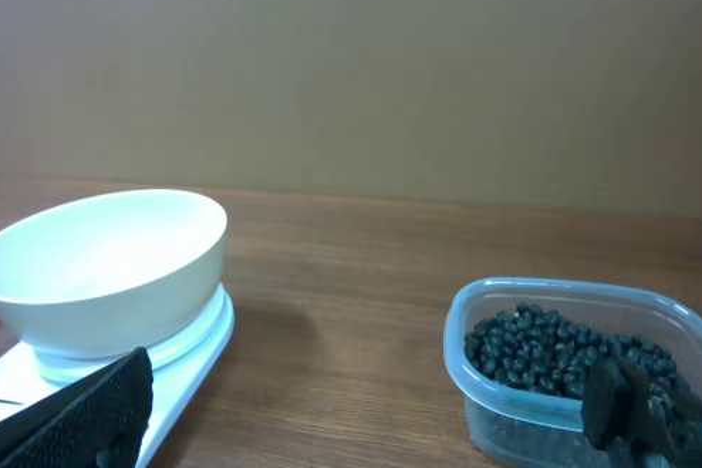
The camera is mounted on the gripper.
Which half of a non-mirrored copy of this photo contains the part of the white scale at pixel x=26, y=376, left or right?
left
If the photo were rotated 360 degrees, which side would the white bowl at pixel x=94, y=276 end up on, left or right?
left
